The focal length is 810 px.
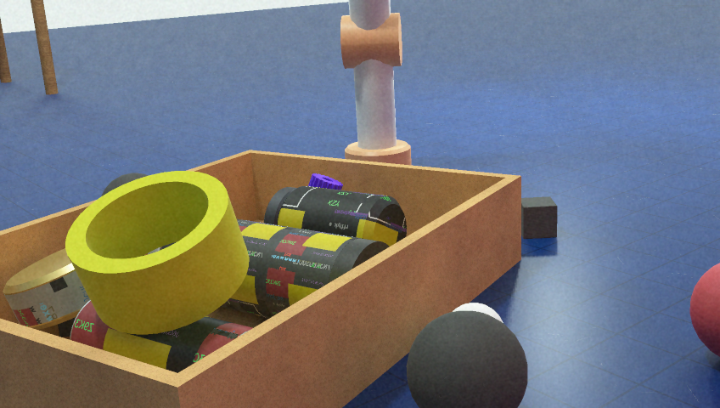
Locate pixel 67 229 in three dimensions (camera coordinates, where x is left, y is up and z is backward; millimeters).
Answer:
(236, -21, -654)

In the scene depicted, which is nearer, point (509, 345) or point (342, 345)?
point (509, 345)

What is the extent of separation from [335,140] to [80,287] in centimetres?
71.2

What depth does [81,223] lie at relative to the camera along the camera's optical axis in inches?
19.61

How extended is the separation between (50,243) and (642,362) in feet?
1.471

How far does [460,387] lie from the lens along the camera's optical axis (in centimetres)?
41.8

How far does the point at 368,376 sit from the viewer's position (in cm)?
50.6

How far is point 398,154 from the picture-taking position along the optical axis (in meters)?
0.988

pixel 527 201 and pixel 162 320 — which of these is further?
pixel 527 201

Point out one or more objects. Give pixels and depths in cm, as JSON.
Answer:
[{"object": "ball", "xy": [467, 363], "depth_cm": 41.9}, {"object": "block", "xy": [538, 218], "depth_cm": 74.8}]

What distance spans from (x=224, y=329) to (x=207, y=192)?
0.087 metres

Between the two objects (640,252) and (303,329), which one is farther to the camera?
(640,252)

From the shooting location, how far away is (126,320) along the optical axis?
47.4 centimetres

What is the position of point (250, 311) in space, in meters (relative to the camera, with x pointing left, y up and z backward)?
(0.080, -0.079, -0.593)

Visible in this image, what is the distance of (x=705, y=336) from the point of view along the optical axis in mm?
497

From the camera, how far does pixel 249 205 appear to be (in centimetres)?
83.9

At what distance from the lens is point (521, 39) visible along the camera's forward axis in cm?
256.5

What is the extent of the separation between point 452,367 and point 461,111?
102.4 cm
